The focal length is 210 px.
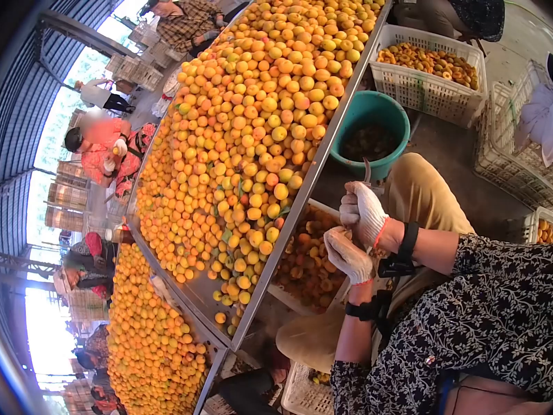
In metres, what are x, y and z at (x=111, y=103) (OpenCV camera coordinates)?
(-3.867, -2.398, 3.305)

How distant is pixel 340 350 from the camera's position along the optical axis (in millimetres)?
330

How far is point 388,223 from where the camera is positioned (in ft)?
1.066

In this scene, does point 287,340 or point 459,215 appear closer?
point 459,215

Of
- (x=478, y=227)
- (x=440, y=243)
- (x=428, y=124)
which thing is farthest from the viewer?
(x=428, y=124)

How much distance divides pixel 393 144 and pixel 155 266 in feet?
3.569

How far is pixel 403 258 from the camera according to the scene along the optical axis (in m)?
0.316

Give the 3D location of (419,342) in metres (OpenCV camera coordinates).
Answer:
(0.177, 0.170, 0.181)

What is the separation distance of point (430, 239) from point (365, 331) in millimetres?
208

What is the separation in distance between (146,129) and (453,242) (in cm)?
150.4

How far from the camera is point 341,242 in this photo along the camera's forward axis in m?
0.347

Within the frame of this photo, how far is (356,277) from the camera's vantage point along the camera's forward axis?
0.356 meters

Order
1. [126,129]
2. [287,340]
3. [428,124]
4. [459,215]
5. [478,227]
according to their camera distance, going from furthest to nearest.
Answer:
[126,129], [428,124], [478,227], [287,340], [459,215]

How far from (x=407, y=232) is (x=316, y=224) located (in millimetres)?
382

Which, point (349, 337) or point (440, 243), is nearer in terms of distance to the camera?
point (440, 243)

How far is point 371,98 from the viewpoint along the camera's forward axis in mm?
641

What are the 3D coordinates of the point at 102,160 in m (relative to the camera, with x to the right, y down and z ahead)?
(-1.120, -0.302, 0.994)

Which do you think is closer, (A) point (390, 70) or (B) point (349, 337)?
(B) point (349, 337)

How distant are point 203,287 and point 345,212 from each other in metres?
0.559

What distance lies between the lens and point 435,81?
0.520 metres

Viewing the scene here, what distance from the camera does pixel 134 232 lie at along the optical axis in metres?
0.899

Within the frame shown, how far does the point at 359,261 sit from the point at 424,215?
173mm

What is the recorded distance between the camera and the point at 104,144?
103.5cm
